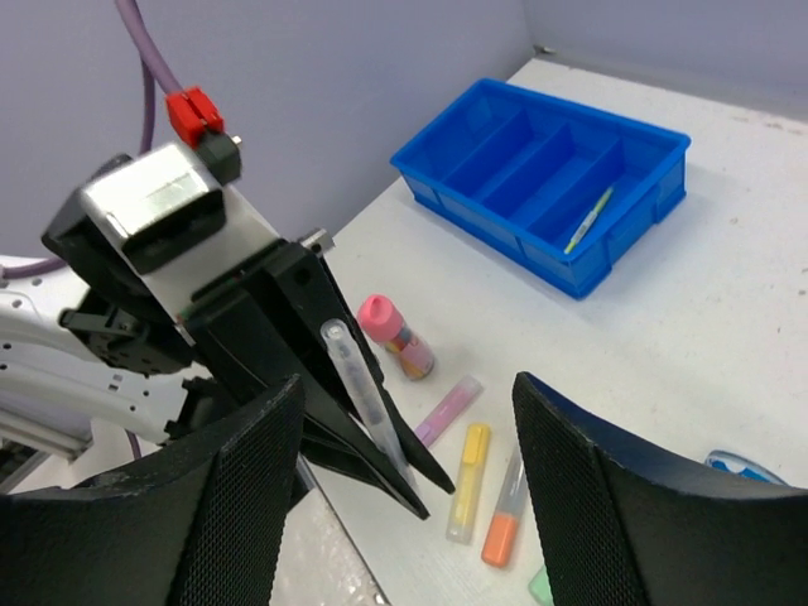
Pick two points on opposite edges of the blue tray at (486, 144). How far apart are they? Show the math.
True size ≈ 20.5 cm
Edge pixels: (495, 247), (582, 105)
Apparent size = √((582 − 495)² + (247 − 105)²) = 167 px
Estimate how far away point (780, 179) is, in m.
0.54
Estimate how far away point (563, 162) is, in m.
0.67
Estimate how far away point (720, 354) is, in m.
0.47
